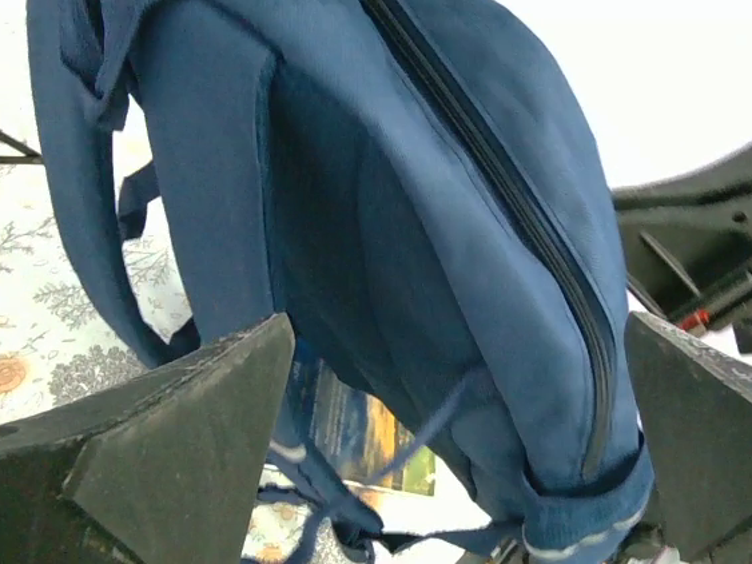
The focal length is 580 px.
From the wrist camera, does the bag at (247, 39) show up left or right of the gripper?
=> left
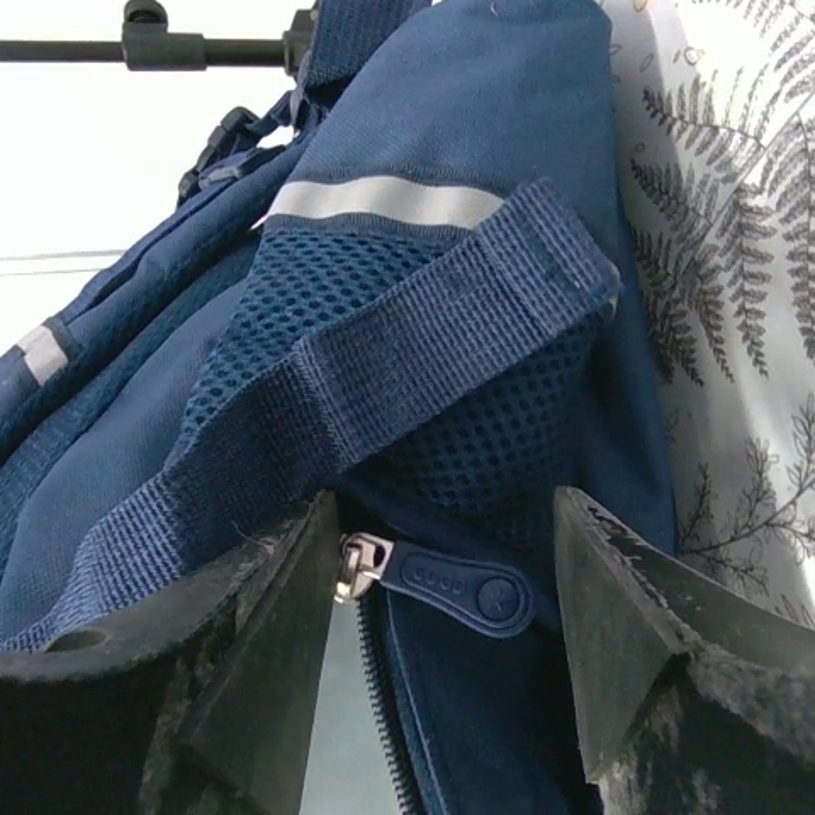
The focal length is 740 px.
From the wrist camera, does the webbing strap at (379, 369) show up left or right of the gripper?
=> left
